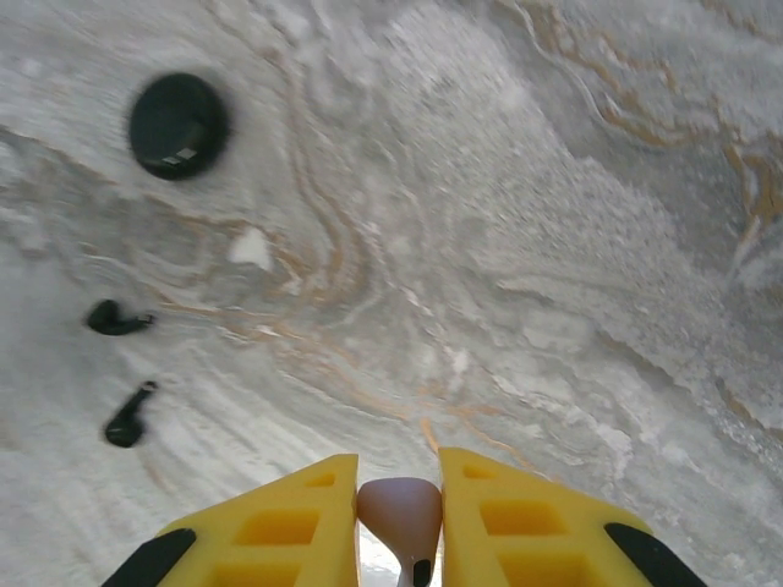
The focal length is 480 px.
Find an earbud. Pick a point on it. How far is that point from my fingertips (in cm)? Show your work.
Where the fingertips would meet: at (398, 474), depth ≈ 9.4 cm
Earbud: at (104, 318), depth ≈ 22.4 cm
Forward = object depth - fingertip depth = 22.4 - 9.4 = 13.0 cm
Right of the fingertips ≈ -13.8 cm
Down from the fingertips ≈ -2.3 cm
Distance = √(forward² + right² + down²) = √(13.0² + (-13.8)² + (-2.3)²) = 19.1 cm
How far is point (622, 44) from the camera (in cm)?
17.8
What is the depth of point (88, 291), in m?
0.237
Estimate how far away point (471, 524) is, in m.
0.064
